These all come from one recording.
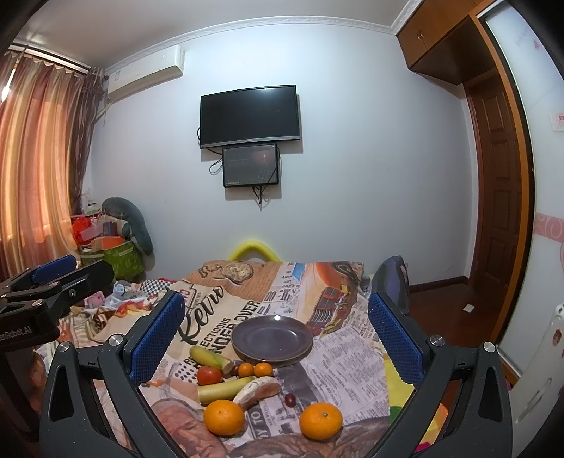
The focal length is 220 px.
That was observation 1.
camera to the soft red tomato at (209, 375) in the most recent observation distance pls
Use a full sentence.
The camera is separated from the soft red tomato at (209, 375) in the most recent observation by 0.32 m.

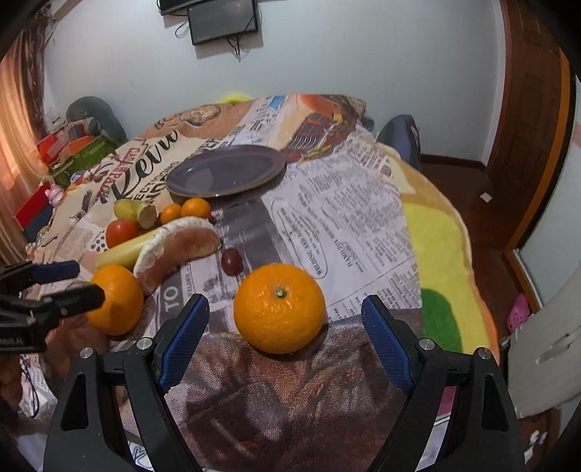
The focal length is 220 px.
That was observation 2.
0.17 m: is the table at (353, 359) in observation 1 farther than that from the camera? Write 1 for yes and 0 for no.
1

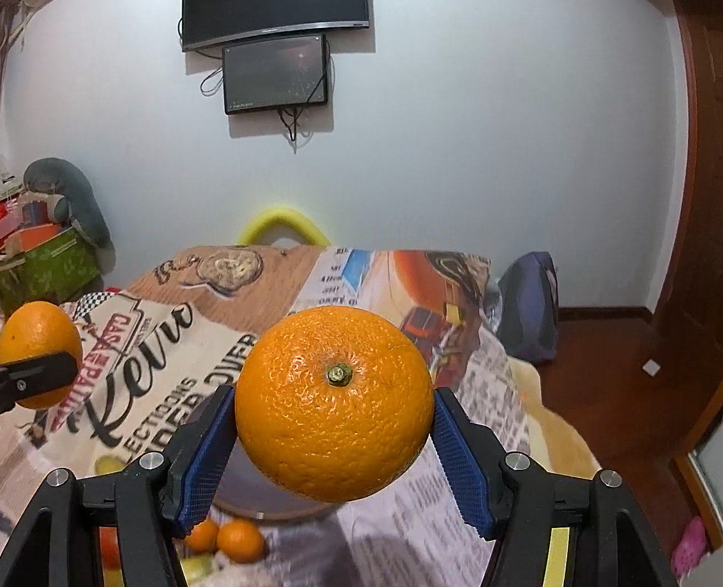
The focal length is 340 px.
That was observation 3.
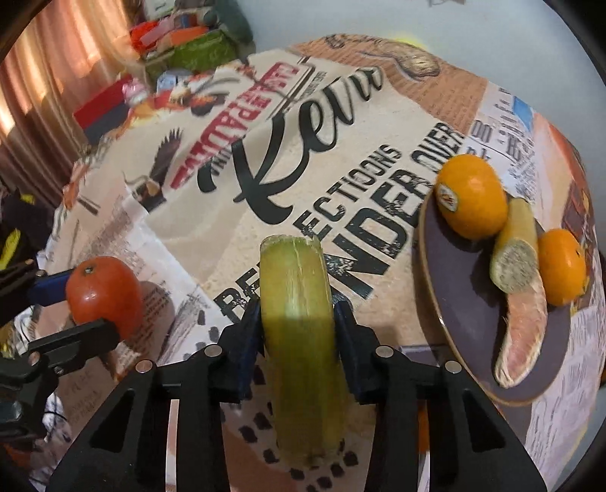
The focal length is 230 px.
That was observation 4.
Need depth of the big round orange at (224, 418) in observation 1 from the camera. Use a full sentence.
From where the picture was taken, the big round orange at (224, 418) in observation 1 is about 0.22 m away.

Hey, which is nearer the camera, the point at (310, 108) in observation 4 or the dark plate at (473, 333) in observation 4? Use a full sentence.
Of the point at (310, 108) in observation 4 and the dark plate at (473, 333) in observation 4, the shallower in depth is the dark plate at (473, 333) in observation 4.

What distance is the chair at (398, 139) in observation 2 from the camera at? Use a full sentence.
The chair at (398, 139) in observation 2 appears at a camera distance of 1.15 m.

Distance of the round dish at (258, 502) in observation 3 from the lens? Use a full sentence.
The distance from the camera to the round dish at (258, 502) in observation 3 comes out to 0.24 m.

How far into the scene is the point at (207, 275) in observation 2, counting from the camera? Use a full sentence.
From where the picture was taken, the point at (207, 275) in observation 2 is about 0.21 m away.

